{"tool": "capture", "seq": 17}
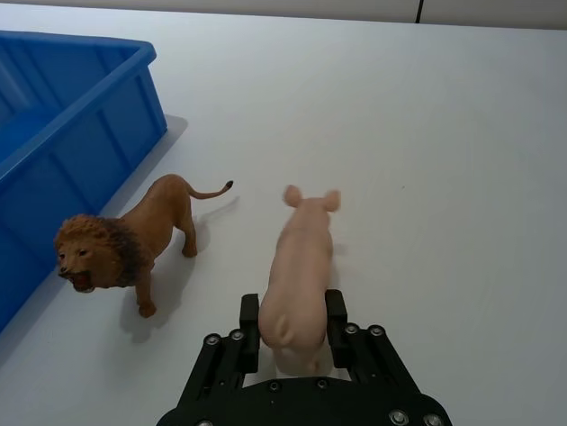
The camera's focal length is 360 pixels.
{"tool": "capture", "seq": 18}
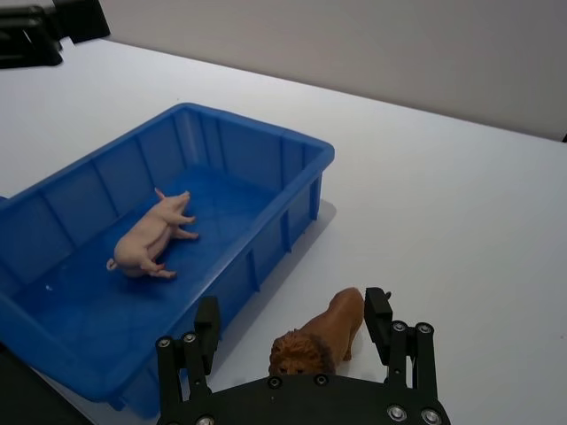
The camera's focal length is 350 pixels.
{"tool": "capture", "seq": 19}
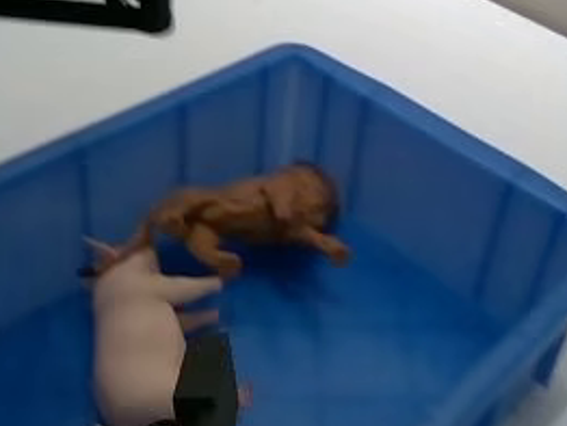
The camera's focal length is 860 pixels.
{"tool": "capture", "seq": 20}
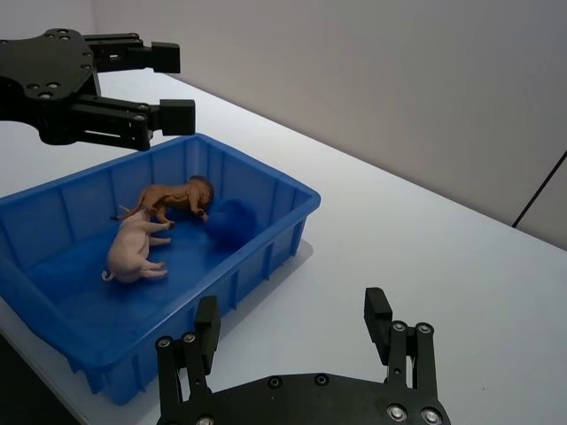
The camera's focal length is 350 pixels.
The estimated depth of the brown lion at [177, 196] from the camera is 37.3 cm.
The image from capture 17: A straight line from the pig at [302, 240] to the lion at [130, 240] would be 8.0 cm long.
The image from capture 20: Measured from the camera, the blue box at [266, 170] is 37.3 cm away.
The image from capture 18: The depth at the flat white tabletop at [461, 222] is 33.0 cm.
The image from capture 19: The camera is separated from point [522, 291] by 34.9 cm.
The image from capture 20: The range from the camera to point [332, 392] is 11.0 cm.
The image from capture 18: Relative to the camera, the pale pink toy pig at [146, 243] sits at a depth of 27.9 cm.
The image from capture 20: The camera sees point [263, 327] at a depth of 30.0 cm.
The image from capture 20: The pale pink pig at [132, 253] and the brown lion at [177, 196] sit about 8.8 cm from each other.
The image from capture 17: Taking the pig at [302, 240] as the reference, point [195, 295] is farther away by 3.5 cm.
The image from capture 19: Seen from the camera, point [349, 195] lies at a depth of 39.8 cm.
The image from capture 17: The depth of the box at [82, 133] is 22.1 cm.
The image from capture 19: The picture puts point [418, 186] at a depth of 36.5 cm.
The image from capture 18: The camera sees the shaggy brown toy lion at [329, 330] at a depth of 19.7 cm.
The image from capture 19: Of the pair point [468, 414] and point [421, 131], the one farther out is point [421, 131].
